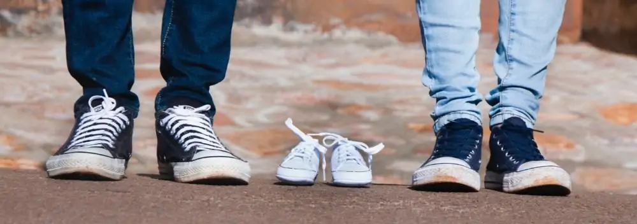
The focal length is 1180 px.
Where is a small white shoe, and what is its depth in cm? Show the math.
Position in the image: (350, 160)
Opposite edges: (329, 133), (368, 184)
Apparent size = √((368 − 329)² + (184 − 133)²) = 64 px
Physical size ≈ 9.1 cm
Distance from the camera = focal length × physical size ÷ apparent size = 1180 × 9.1 ÷ 64 = 167.8 cm
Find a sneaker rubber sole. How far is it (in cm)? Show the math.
Position in the image: (207, 171)
Opposite edges: (159, 170), (250, 172)
Apparent size = √((250 − 159)² + (172 − 170)²) = 91 px
Physical size ≈ 12.1 cm
Distance from the camera = focal length × physical size ÷ apparent size = 1180 × 12.1 ÷ 91 = 156.9 cm
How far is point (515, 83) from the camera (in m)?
1.645
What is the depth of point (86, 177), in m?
1.572
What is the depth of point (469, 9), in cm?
164.4
